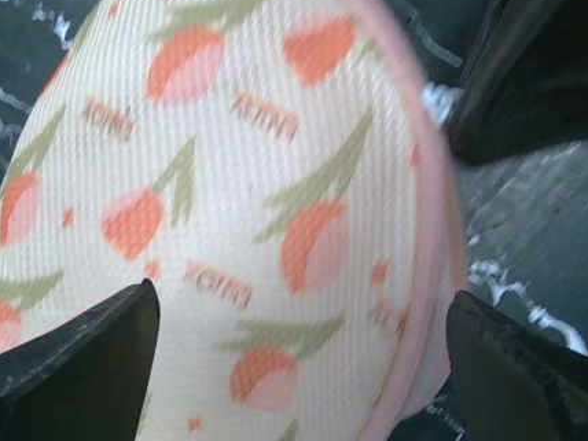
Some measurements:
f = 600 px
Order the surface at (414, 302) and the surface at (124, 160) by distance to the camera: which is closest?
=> the surface at (414, 302)
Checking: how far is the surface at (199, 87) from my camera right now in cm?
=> about 17.7 cm
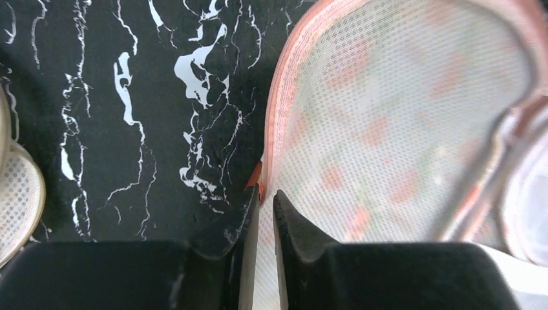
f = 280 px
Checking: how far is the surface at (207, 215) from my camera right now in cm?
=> about 22.7 cm
